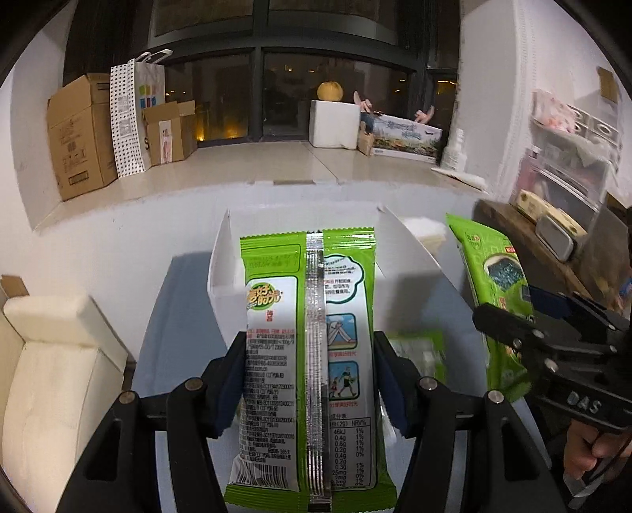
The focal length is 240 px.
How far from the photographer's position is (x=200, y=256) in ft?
1.581

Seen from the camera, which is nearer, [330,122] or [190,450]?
[190,450]

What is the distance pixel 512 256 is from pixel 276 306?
0.193 meters

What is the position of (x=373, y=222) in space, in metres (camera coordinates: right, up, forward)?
(0.121, 0.098, 0.456)

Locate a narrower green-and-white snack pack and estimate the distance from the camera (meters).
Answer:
(308, 355), 0.099 meters

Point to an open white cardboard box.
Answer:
(411,272)

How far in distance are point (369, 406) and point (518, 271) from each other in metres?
0.167

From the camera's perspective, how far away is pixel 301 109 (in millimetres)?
847

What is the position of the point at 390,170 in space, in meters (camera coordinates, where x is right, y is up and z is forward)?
(0.225, 0.295, 0.627)

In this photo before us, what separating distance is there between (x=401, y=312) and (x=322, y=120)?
71.9 cm

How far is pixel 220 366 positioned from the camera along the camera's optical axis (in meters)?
0.087

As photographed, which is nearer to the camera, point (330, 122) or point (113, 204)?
point (113, 204)

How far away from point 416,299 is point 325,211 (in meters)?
0.221

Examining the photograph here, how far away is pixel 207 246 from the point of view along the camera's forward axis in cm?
53.2

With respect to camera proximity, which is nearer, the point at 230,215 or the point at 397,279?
the point at 397,279

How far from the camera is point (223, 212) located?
493mm

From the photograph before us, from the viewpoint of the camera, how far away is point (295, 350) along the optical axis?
3.98 inches

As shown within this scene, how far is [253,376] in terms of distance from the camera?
3.79 inches

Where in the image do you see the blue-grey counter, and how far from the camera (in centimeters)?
[174,316], 34.9 centimeters

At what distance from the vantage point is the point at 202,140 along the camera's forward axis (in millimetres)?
832
